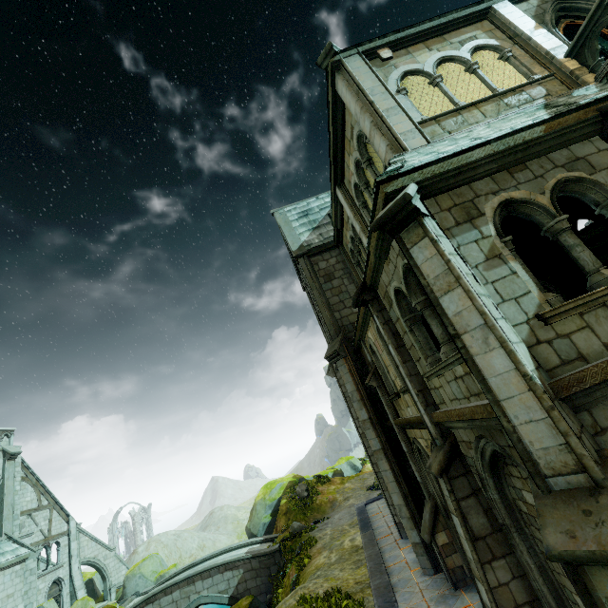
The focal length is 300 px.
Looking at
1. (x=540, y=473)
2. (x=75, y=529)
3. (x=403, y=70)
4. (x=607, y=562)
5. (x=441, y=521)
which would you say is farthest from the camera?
(x=75, y=529)

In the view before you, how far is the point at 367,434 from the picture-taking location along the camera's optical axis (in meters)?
12.6

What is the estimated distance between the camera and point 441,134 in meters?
6.94

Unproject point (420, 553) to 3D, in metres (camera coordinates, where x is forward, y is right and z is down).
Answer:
(10.89, 4.17, 8.93)

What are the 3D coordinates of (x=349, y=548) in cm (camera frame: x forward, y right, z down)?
(1608, 239, 1294)

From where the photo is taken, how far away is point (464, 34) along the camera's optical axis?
8.20 metres

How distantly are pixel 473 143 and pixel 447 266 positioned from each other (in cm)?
231

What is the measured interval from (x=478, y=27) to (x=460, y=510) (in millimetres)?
11884

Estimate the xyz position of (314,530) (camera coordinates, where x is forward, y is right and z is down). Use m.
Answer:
(20.95, 0.75, 15.62)

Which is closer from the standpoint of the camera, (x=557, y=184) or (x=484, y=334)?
(x=484, y=334)

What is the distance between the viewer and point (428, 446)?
28.4 feet

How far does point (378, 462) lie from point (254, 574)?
1591 cm

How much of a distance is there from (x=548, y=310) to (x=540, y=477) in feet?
6.69

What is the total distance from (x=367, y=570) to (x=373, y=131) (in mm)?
16586

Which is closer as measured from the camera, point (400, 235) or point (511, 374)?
point (511, 374)

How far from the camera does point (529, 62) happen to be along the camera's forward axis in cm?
749

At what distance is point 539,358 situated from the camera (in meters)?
3.88

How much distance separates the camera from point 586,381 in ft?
11.5

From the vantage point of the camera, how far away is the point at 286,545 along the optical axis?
2133 centimetres

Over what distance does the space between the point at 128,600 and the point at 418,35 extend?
36.9 m

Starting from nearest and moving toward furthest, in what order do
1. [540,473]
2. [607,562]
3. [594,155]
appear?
[607,562] < [540,473] < [594,155]

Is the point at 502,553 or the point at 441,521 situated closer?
the point at 502,553

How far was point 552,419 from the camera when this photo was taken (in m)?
3.31
